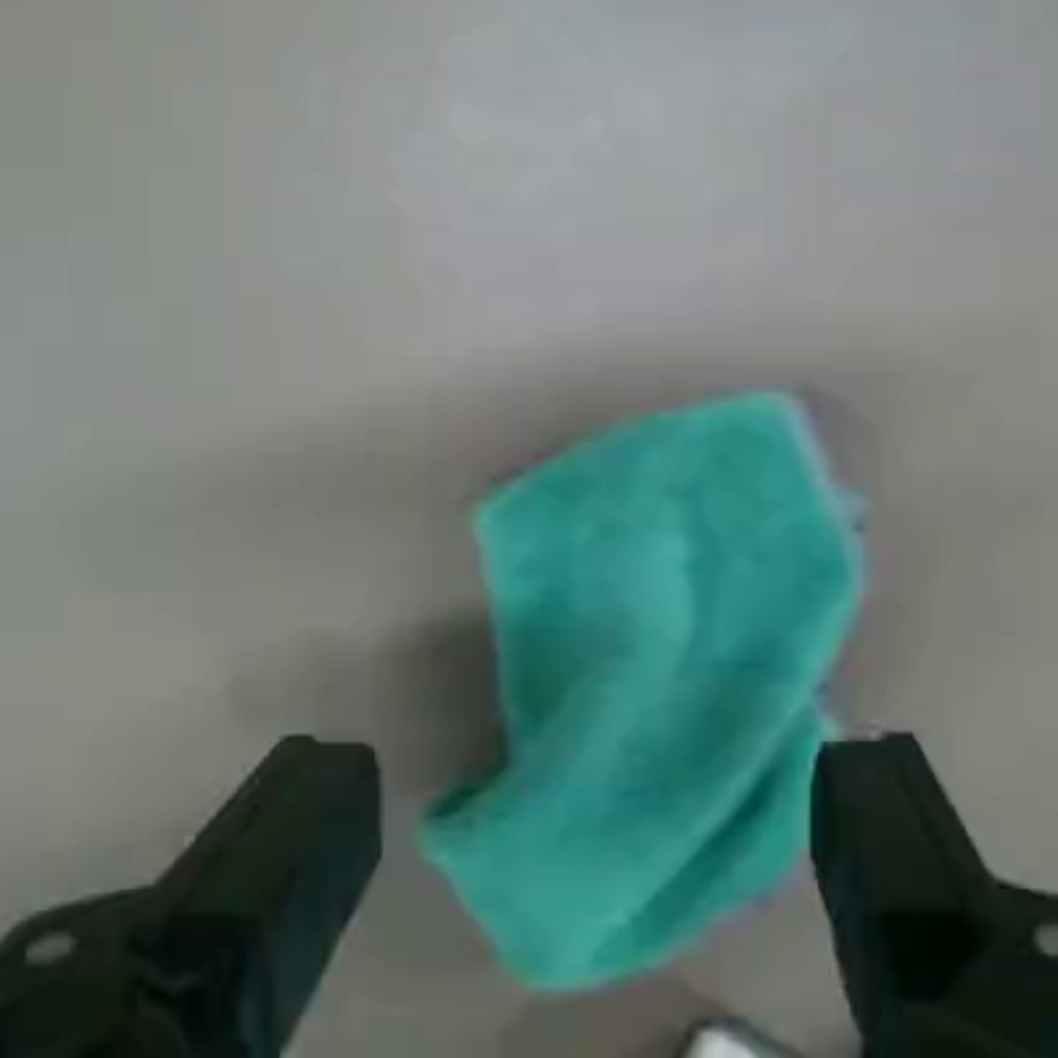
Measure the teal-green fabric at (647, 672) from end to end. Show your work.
Actual size ≈ 14.6 cm
Edges: (596, 983), (692, 408)
Size in pixels = √((692 − 596)² + (983 − 408)²) = 583 px
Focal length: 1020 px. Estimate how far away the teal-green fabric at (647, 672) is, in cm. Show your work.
Depth = focal length × actual size ÷ size in pixels = 1020 × 14.6 ÷ 583 = 25.5 cm
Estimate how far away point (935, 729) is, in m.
0.29
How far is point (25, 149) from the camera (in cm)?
25.2
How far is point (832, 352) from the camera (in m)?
0.27
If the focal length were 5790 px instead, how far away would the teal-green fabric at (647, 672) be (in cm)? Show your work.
Depth = focal length × actual size ÷ size in pixels = 5790 × 14.6 ÷ 583 = 145.0 cm
